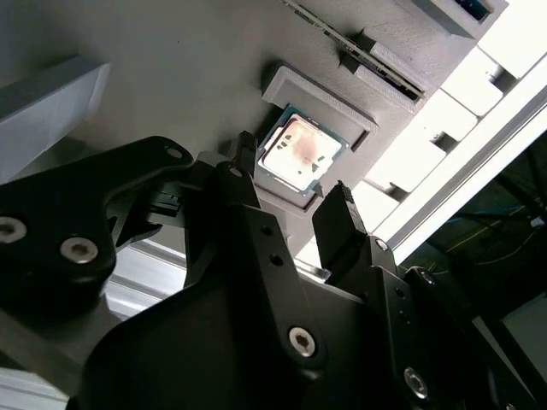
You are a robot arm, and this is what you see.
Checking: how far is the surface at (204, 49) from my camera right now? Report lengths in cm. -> ~15.5 cm
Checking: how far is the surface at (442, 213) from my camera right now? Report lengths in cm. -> ~21.8 cm
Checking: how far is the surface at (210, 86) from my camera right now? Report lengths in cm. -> ~16.4 cm
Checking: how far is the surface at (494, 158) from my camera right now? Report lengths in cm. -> ~19.7 cm
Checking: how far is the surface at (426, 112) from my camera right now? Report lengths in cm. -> ~18.3 cm
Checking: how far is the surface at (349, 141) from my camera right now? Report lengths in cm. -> ~17.2 cm
